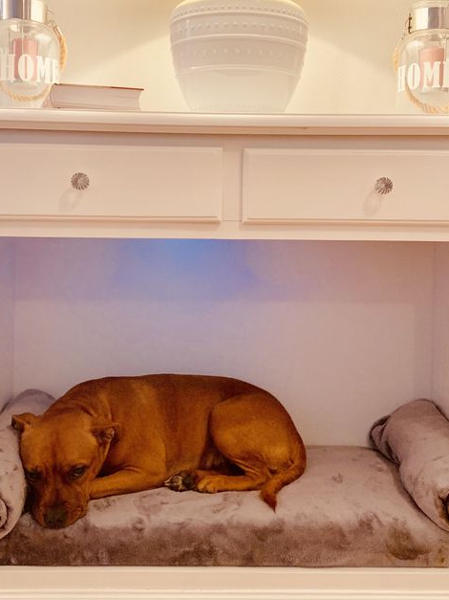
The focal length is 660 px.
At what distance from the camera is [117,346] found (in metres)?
1.70

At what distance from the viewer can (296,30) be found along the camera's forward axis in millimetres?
1322

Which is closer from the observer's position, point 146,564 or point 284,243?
point 146,564

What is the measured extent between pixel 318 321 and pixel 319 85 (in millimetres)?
602

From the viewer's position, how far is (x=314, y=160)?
1.17 metres

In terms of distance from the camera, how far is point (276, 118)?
44.9 inches

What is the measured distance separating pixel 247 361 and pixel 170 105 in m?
0.68

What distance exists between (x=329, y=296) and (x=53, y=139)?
0.84 m

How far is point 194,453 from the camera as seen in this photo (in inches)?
59.2

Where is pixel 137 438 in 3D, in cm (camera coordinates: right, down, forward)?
(-19, 30, 145)

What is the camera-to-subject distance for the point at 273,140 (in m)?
1.17

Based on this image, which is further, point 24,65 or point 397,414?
point 397,414

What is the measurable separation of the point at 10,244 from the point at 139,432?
0.56m

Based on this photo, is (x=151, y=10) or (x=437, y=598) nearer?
(x=437, y=598)

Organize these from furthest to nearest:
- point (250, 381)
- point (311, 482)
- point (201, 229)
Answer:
point (250, 381)
point (311, 482)
point (201, 229)

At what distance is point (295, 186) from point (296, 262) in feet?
1.74

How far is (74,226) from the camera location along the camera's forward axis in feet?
3.83

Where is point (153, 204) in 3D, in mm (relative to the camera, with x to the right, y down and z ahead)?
(-128, -172, 1166)

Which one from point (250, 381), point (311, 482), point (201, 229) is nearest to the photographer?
point (201, 229)

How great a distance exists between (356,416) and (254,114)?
0.91 meters

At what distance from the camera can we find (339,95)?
163 cm

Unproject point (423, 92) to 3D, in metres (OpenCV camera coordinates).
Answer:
(0.44, -0.46, 1.41)

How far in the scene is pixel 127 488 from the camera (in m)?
1.39
